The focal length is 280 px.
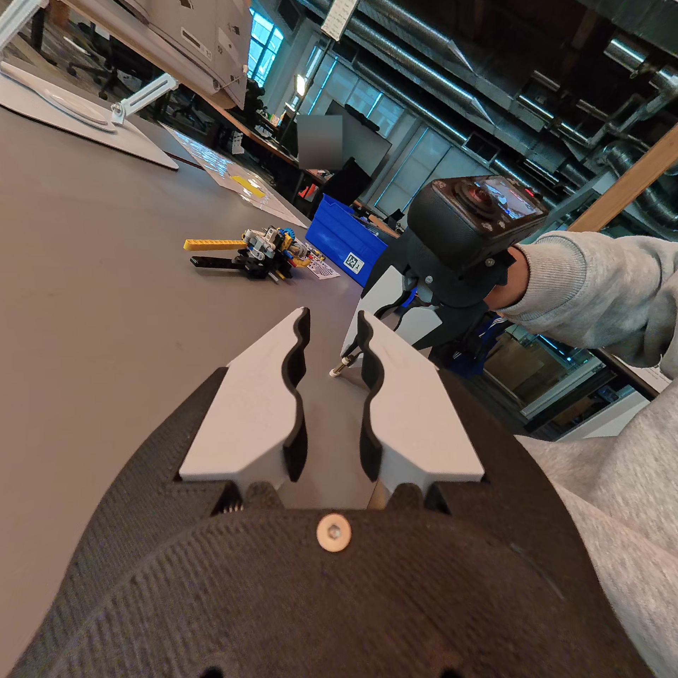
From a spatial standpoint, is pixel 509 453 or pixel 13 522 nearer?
pixel 509 453

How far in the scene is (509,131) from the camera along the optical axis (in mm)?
4384

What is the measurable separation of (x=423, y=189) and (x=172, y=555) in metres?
0.154

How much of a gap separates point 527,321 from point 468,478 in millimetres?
285

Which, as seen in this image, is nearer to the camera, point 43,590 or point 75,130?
point 43,590

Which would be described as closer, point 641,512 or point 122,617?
point 122,617

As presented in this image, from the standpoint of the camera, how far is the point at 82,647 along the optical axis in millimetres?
39

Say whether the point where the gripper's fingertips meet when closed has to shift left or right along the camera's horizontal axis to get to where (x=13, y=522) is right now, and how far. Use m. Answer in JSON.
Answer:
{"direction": "left", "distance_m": 0.114}

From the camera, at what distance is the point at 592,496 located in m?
0.213

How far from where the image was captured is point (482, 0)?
3213 millimetres

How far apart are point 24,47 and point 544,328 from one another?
4730 millimetres

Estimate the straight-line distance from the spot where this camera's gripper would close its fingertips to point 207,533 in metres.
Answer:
0.116

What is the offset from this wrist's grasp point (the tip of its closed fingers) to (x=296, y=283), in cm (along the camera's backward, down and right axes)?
(-26.7, -6.8, -6.3)

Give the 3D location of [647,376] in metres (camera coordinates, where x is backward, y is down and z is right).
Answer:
(-0.628, 0.084, 0.682)

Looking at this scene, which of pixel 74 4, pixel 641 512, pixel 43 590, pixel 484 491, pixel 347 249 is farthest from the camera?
pixel 347 249

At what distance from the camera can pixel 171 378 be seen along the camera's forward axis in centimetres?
17.9

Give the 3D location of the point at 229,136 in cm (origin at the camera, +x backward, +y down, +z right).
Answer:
(-462.8, -328.9, -179.0)

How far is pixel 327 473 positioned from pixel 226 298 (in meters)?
0.188

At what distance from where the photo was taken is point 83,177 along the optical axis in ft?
0.948

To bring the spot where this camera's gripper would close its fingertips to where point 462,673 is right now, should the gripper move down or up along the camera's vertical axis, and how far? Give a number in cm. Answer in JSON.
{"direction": "down", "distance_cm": 5.8}

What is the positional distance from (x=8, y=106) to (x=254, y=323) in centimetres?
35.0

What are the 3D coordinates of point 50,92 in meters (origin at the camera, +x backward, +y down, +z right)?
(-0.371, -0.322, -0.376)

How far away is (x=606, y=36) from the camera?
8.638ft

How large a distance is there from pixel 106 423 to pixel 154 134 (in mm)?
649

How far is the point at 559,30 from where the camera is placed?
2.901m

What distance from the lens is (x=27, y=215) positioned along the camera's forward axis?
20.6 centimetres

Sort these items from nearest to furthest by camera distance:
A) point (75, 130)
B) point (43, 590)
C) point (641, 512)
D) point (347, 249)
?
point (43, 590) → point (641, 512) → point (75, 130) → point (347, 249)
